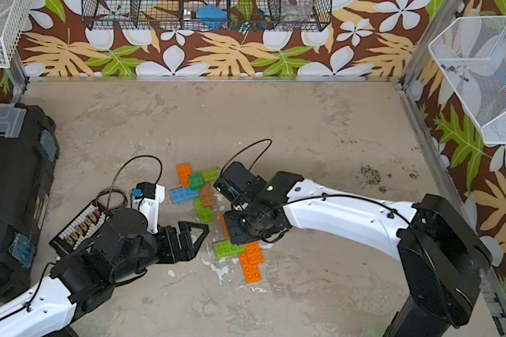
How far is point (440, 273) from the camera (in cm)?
45.4
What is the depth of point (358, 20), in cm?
111.2
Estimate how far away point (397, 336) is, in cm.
62.2
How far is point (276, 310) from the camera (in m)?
0.829
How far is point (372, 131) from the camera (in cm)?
112.4
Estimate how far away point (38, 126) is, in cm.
92.7
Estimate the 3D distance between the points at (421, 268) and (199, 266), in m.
0.516
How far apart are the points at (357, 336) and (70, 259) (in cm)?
58.1
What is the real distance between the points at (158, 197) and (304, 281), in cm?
38.4
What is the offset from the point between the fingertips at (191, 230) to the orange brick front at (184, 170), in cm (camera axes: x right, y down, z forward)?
-1.9, -9.2, 21.3
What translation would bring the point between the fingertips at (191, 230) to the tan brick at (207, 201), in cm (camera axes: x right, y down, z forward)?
3.7, -2.7, 15.7
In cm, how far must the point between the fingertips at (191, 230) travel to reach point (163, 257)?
10.2
